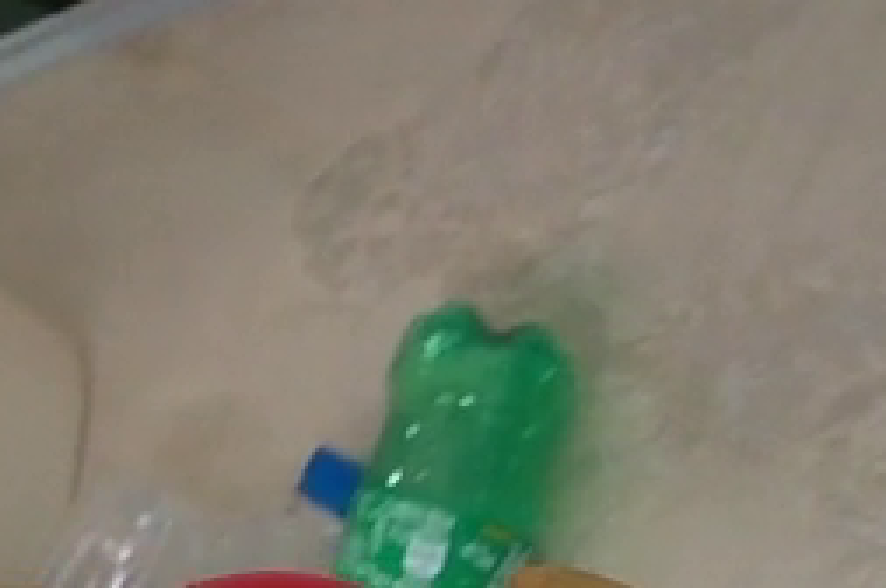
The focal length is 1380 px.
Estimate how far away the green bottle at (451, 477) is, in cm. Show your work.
Real size ~ 5.8 cm
Endpoints: (373, 455), (548, 505)
Size in pixels = sqrt((548 - 373)**2 + (505 - 455)**2) = 182 px
Distance from the camera = focal length * real size / size in pixels = 1380 * 5.8 / 182 = 44.0 cm
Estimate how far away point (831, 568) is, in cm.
39.5
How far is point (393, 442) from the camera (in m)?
0.449
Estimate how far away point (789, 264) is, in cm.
44.6
